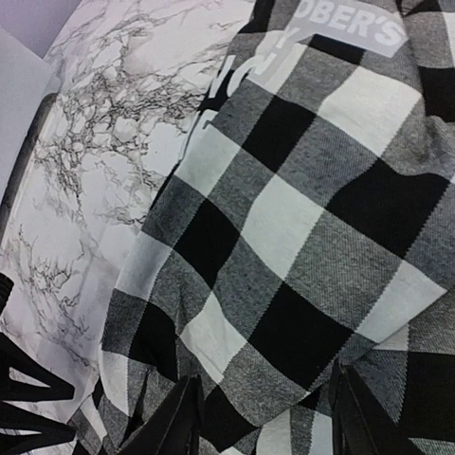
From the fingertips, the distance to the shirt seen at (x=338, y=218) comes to seven centimetres.
